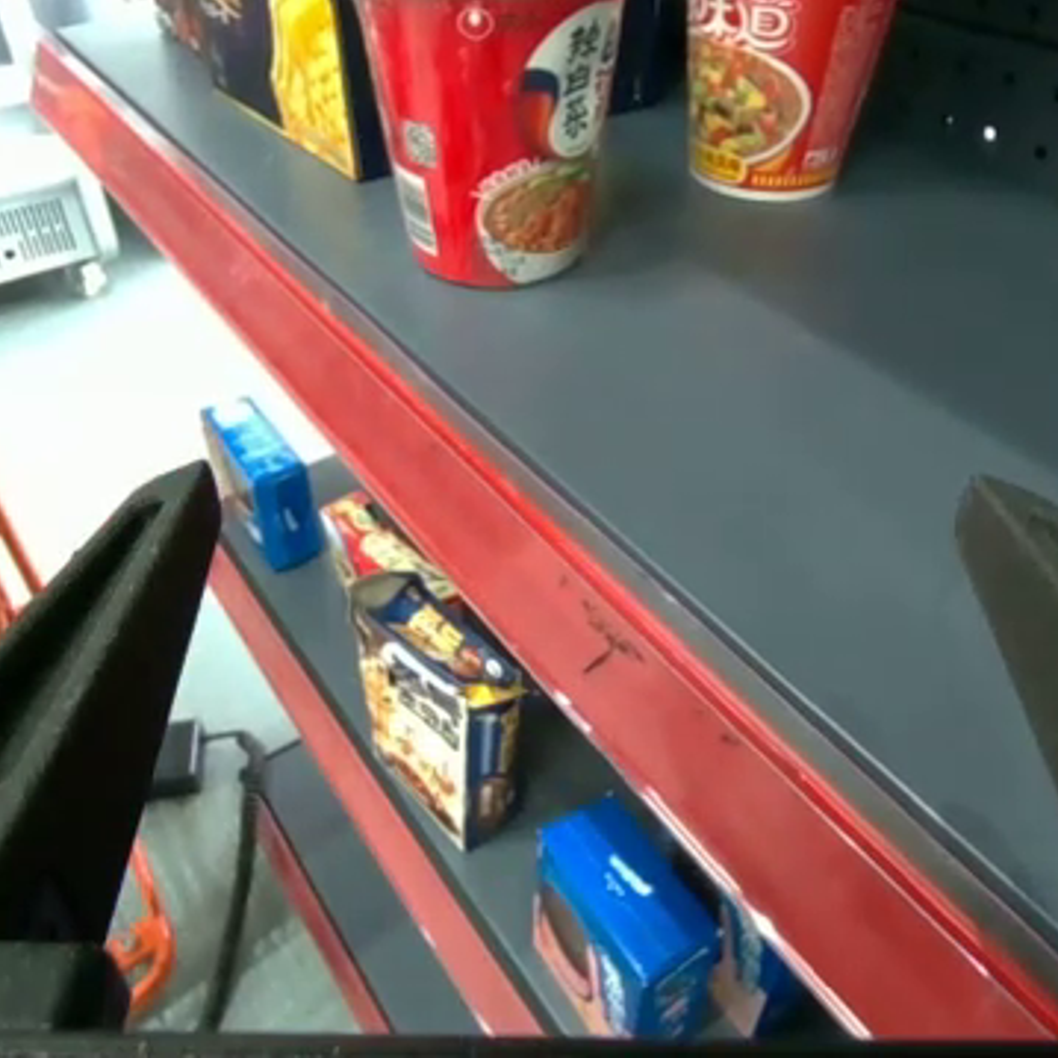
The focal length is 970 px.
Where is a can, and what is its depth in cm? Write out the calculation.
Position in the image: (782, 51)
Endpoints: (691, 98), (862, 98)
Span in pixels = 862 - 691 = 171 px
Actual span ~ 7.3 cm
Depth = focal length * actual span / span in pixels = 970 * 7.3 / 171 = 41.4 cm
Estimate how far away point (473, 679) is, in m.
0.58
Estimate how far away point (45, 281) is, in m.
2.07
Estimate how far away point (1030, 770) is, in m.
0.23
